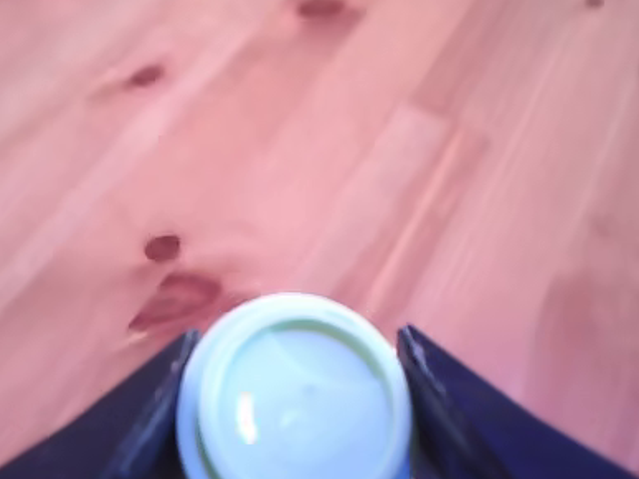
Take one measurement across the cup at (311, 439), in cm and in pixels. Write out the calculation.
Real size ≈ 3.2 cm
Edge pixels: (180, 453), (410, 429)
Size in the image = √((410 - 180)² + (453 - 429)²) = 231 px
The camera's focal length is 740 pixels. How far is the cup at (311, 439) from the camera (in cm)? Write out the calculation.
Distance from the camera = focal length · real size / size in the image = 740 · 3.2 / 231 = 10.3 cm
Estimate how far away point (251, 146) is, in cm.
35.6
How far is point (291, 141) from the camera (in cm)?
35.8
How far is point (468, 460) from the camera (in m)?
0.088
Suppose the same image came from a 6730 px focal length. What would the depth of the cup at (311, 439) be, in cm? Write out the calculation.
Distance from the camera = focal length · real size / size in the image = 6730 · 3.2 / 231 = 93.2 cm
